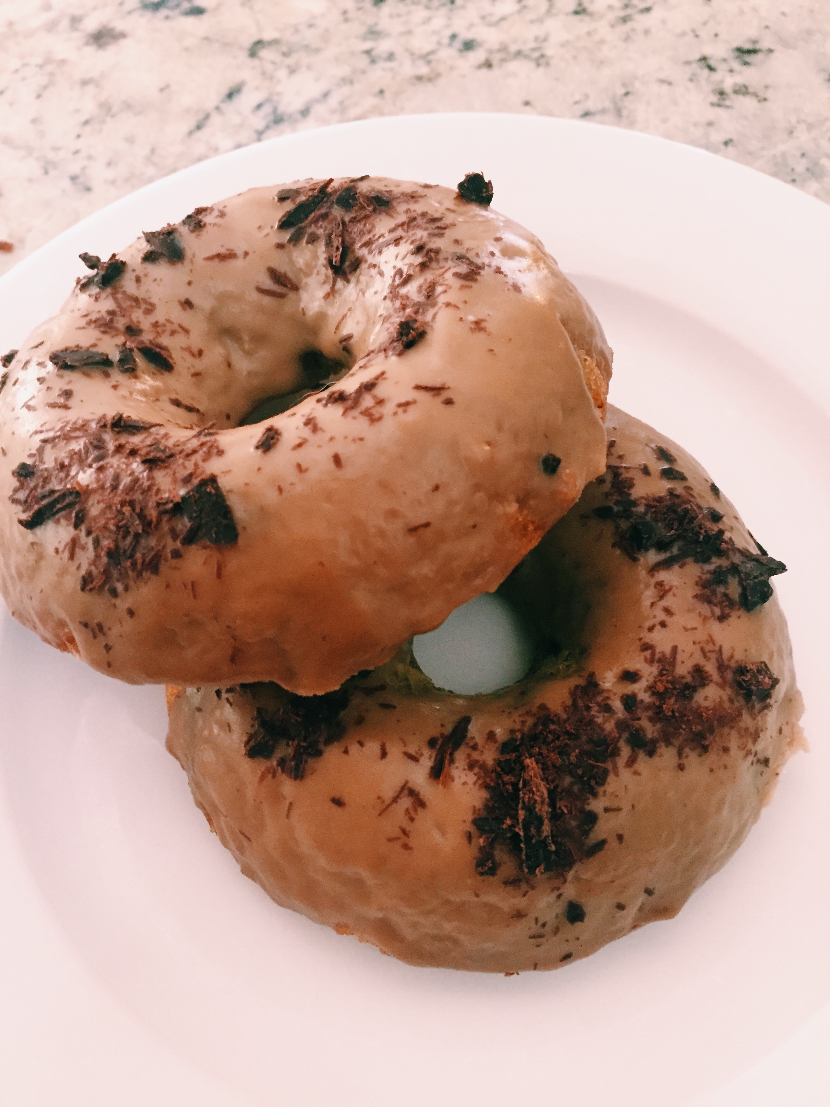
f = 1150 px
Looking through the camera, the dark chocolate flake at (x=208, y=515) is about 0.14 meters away.
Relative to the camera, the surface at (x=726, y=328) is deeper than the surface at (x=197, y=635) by 0.08 meters.
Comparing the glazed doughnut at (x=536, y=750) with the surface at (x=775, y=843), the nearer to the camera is the glazed doughnut at (x=536, y=750).
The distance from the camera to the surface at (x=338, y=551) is 0.14 meters.
